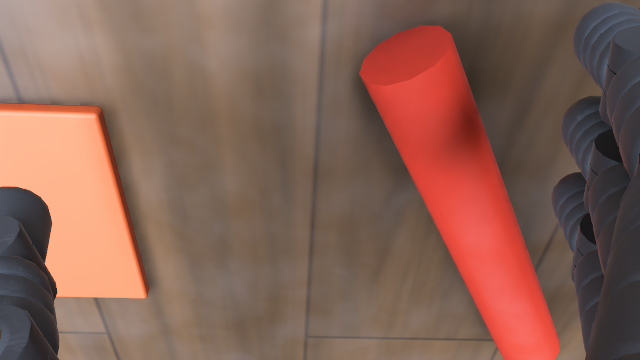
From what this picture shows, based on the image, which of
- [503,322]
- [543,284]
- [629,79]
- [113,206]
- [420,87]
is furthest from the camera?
[543,284]

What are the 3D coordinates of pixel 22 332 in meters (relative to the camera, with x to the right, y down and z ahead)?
(-0.049, 0.025, 0.087)

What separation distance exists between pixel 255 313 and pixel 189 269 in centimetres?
5.5

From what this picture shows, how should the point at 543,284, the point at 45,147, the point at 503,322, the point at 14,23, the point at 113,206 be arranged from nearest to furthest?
the point at 14,23 → the point at 45,147 → the point at 113,206 → the point at 503,322 → the point at 543,284

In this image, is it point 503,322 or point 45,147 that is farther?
point 503,322

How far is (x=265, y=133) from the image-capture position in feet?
0.79

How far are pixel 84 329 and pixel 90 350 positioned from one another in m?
0.03

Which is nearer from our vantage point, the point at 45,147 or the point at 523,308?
the point at 45,147

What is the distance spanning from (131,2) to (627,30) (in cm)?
16.8

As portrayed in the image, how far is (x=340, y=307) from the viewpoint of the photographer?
1.080ft

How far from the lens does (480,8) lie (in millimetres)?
203

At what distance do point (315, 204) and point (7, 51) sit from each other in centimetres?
15.1

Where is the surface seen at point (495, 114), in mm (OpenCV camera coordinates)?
(78, -29, 235)

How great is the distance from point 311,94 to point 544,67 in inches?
3.85

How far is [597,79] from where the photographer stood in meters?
0.11

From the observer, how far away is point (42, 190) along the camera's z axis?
0.25 metres

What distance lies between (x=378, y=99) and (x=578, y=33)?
86 mm

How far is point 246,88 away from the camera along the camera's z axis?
8.87 inches

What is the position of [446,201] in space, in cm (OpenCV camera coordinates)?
(5.3, 0.9, 22.3)

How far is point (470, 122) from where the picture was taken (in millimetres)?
203

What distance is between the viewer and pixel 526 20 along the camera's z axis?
8.13 inches

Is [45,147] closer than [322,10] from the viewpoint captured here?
No

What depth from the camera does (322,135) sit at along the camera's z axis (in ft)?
0.79
